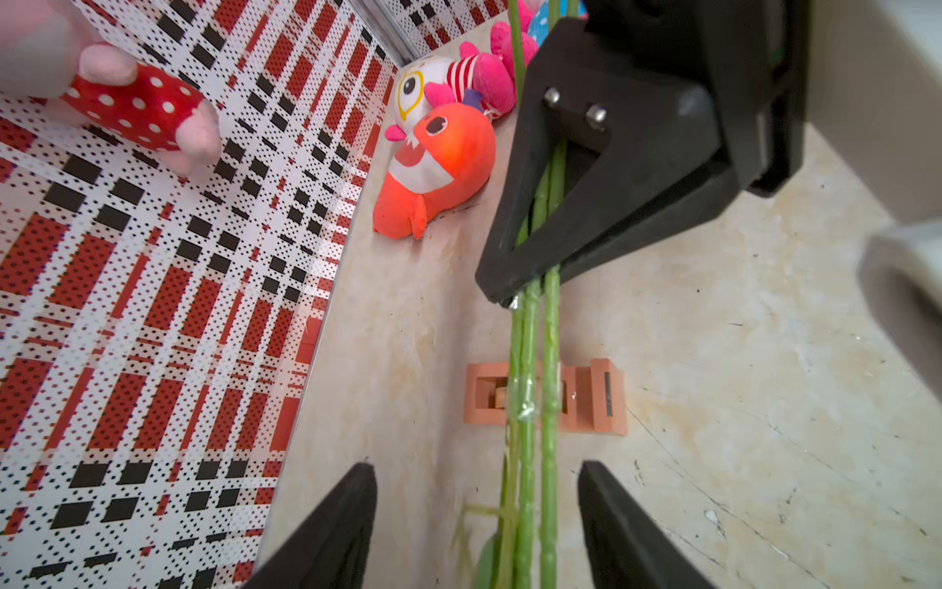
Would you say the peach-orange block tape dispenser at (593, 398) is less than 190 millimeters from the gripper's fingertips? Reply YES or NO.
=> YES
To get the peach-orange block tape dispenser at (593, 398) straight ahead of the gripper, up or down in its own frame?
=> down
